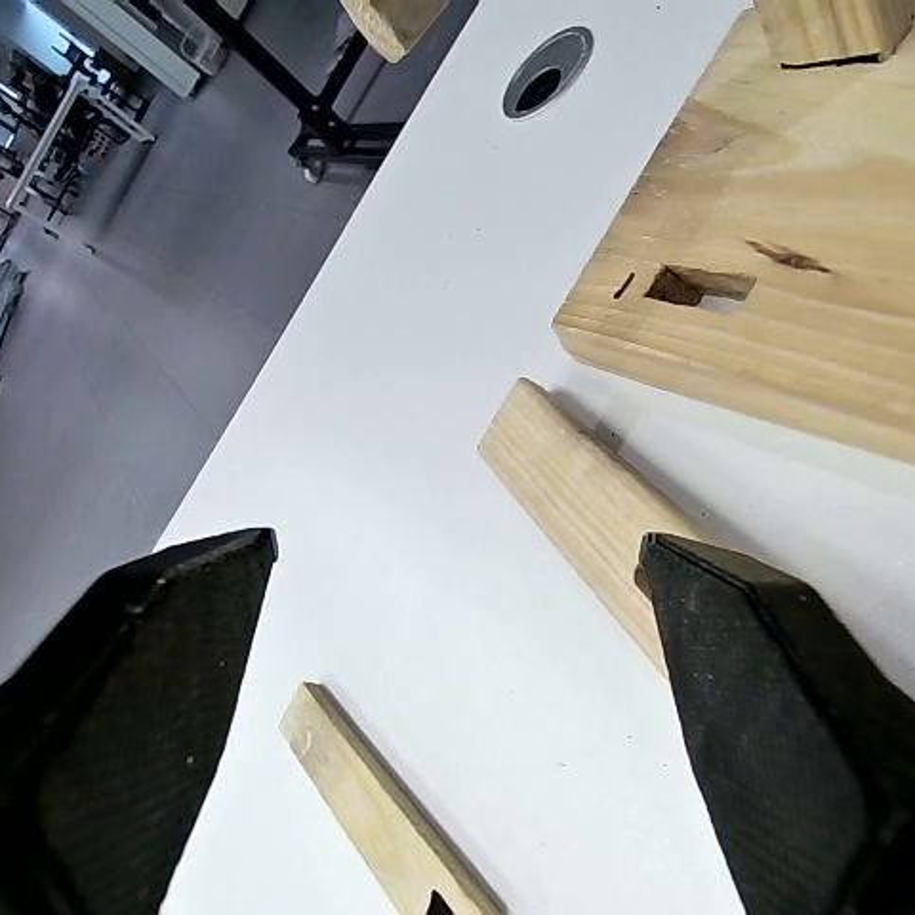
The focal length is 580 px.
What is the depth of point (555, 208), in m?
0.284
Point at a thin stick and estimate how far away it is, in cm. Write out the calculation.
Position in the image: (376, 811)
Endpoints: (351, 841), (411, 793)
Span in pixels = √((411 - 351)² + (841 - 793)²) = 77 px
True span ≈ 2.8 cm
Depth = focal length · true span / span in pixels = 580 · 2.8 / 77 = 21.1 cm
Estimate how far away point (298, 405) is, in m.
0.380
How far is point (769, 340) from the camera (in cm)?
16.2
